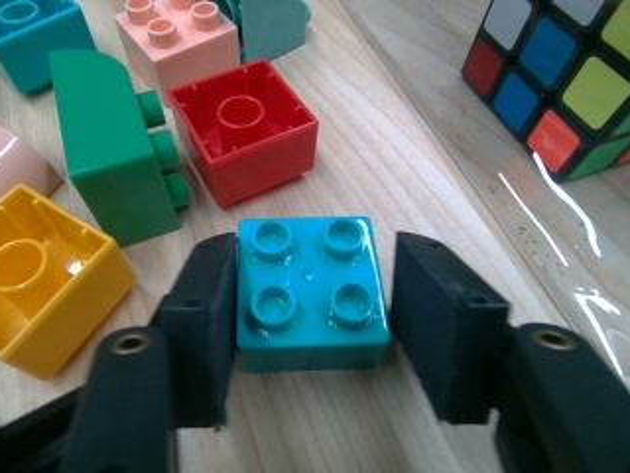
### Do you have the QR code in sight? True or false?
false

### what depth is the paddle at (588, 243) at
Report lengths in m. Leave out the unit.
not found

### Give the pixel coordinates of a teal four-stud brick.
(312, 290)

